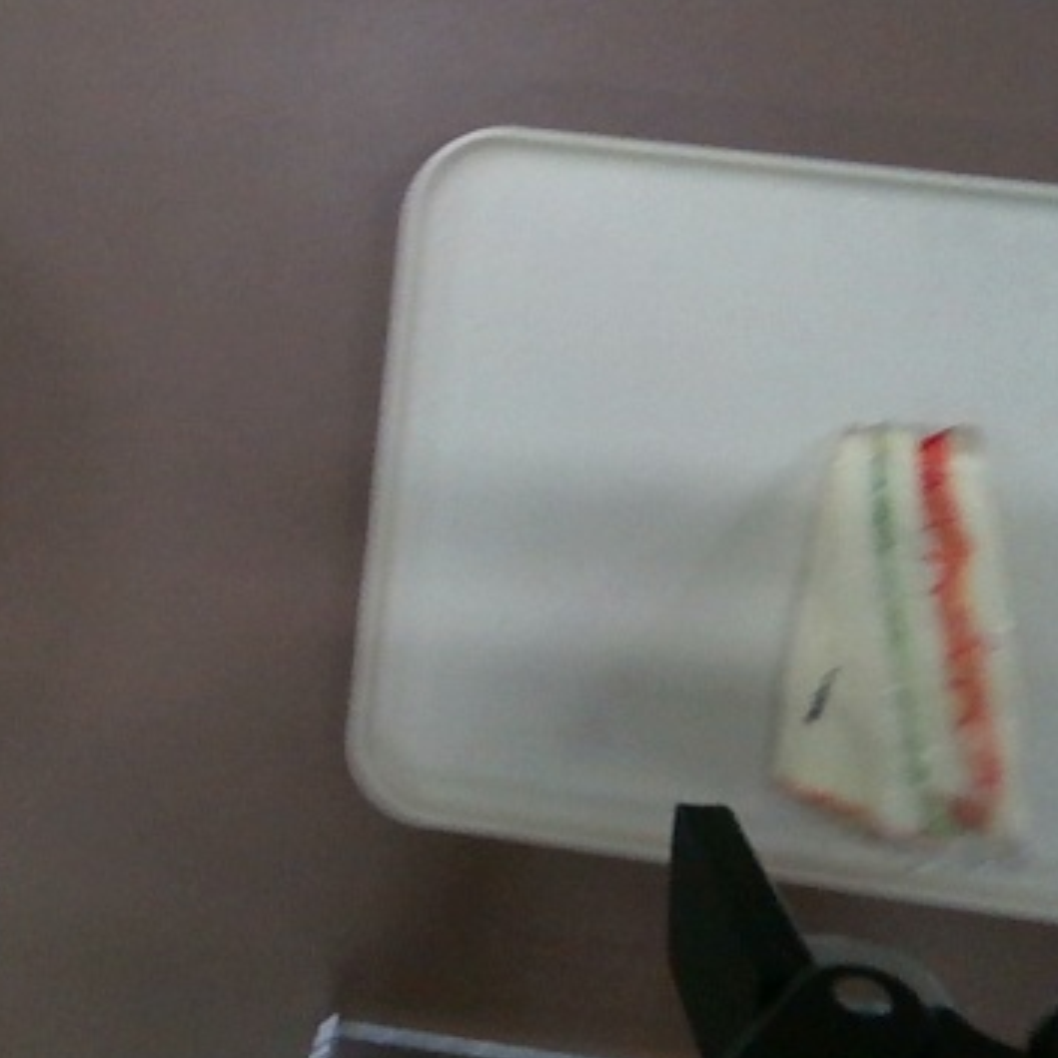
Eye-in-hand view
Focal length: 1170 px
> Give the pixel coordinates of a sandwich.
x=903, y=636
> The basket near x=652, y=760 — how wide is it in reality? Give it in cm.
I'd need a view that shows the basket, and this one doesn't.
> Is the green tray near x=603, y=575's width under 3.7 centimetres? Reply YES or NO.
I don't see a green tray.
